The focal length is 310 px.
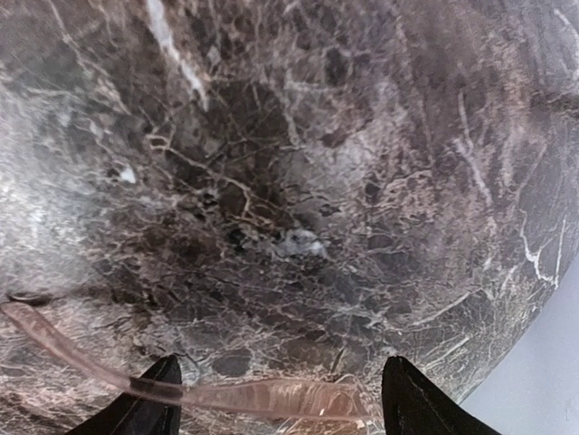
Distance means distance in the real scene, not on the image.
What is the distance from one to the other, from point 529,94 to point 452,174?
6.8 cm

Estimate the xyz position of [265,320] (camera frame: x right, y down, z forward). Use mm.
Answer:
(-5, 36, 105)

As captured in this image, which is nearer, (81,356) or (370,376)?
(81,356)

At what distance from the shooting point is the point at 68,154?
64mm

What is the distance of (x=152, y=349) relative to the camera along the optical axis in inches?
3.73

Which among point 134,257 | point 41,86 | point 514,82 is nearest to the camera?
point 41,86

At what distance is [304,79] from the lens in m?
0.08

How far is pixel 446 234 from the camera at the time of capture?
12.0 cm

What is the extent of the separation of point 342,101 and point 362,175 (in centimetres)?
2.4

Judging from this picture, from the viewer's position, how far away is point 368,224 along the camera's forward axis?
10.3cm

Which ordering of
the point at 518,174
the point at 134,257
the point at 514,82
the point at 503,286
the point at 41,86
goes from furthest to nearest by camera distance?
1. the point at 503,286
2. the point at 518,174
3. the point at 514,82
4. the point at 134,257
5. the point at 41,86

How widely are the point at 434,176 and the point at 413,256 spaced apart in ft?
0.11

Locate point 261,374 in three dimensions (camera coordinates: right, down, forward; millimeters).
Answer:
(-8, 64, 117)

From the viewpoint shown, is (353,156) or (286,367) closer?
(353,156)

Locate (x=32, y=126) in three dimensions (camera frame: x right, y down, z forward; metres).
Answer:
(-0.062, -0.023, 0.058)

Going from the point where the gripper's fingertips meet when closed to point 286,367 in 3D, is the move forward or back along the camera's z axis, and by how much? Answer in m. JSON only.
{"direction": "forward", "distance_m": 0.026}

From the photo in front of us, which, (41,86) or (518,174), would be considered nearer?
(41,86)

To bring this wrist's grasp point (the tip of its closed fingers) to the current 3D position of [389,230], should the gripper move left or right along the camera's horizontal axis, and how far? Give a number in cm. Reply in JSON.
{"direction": "right", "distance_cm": 3.9}

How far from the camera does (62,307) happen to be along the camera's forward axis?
78mm

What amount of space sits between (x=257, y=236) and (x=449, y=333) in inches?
5.65

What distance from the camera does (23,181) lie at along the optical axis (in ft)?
0.20

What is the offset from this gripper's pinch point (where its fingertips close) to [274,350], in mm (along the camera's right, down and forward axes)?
(-3, -1, 19)

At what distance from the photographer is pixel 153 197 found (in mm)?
76

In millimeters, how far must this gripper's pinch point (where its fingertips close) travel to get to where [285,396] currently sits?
47

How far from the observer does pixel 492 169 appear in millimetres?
117

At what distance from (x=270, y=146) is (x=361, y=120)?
0.094 ft
